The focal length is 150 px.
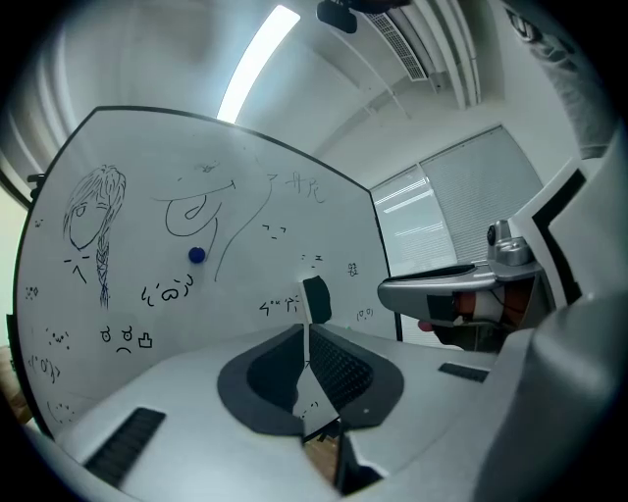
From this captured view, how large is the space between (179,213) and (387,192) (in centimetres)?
207.3

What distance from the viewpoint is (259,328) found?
265 mm

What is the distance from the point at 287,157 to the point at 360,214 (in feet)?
1.239

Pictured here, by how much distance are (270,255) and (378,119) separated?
8.875ft

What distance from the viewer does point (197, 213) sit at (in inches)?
9.71

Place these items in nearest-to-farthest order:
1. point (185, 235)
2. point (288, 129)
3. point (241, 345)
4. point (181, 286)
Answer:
point (241, 345) → point (181, 286) → point (185, 235) → point (288, 129)

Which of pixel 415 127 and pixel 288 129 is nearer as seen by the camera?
pixel 415 127

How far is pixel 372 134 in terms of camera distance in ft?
6.046

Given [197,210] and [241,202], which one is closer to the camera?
[197,210]

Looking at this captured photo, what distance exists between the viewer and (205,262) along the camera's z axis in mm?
238

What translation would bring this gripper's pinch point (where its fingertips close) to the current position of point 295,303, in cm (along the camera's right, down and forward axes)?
(-4.8, 6.9, 21.9)

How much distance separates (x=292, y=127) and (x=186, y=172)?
2396 millimetres

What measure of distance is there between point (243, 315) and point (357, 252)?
1.387 feet

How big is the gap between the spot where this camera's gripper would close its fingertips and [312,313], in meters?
0.245

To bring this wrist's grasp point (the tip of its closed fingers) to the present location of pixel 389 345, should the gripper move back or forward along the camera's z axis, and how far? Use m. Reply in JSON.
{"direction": "back", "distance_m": 0.041}

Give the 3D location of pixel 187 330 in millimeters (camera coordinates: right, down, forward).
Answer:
(-212, 136, 188)

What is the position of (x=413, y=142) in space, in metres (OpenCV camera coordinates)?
(1.262, -1.363, 1.403)

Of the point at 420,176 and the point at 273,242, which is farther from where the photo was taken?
the point at 420,176

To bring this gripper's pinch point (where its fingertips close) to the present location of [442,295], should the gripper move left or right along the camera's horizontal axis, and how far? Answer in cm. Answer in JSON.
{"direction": "right", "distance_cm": 7.4}

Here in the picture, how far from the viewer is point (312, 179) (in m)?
0.488

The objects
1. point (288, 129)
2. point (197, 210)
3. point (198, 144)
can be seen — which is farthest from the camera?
point (288, 129)

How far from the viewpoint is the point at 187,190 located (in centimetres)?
24.0

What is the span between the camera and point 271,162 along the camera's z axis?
15.59 inches

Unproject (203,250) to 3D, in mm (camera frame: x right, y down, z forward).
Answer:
(-200, 0, 234)

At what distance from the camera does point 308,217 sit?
0.428 metres

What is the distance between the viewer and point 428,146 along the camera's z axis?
1.274 meters

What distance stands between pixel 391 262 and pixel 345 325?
147.9 cm
